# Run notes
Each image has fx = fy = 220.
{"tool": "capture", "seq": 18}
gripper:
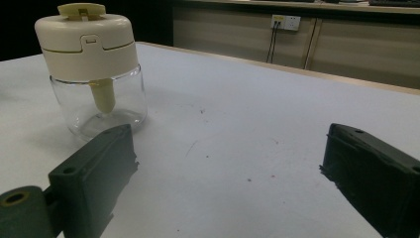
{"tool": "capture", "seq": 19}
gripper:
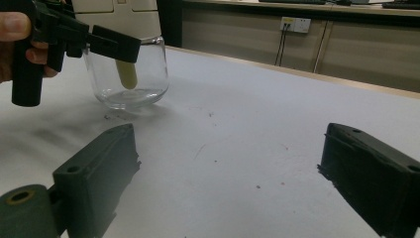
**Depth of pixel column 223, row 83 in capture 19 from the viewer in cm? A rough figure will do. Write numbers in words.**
thirty-seven centimetres

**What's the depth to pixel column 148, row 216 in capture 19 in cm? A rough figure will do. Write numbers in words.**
sixteen centimetres

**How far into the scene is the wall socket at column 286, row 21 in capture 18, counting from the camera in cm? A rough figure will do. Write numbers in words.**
one hundred thirty-six centimetres

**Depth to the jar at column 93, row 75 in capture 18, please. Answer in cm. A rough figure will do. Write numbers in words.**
nineteen centimetres

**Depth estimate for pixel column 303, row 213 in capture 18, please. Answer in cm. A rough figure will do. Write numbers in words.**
sixteen centimetres

